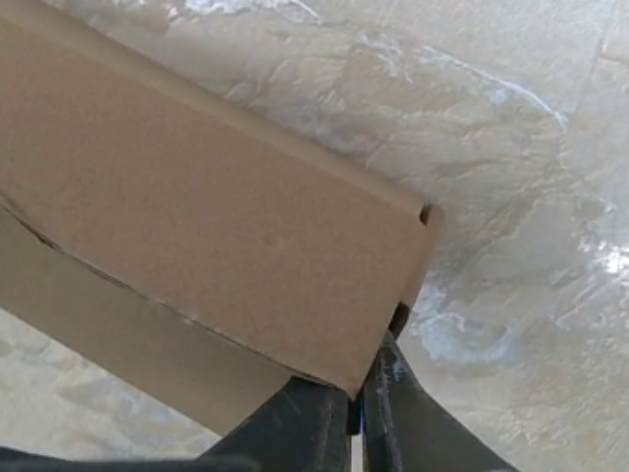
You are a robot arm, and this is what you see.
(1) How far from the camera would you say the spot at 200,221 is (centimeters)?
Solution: Estimated at 14.2 centimeters.
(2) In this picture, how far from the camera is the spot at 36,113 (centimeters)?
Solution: That's 15.0 centimeters.
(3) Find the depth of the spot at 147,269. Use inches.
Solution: It's about 5.3 inches away.
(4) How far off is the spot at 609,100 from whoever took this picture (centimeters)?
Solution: About 21.5 centimeters from the camera.
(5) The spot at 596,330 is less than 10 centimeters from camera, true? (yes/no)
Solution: No
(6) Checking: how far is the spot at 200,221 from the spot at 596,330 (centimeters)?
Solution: Best guess: 14.9 centimeters.
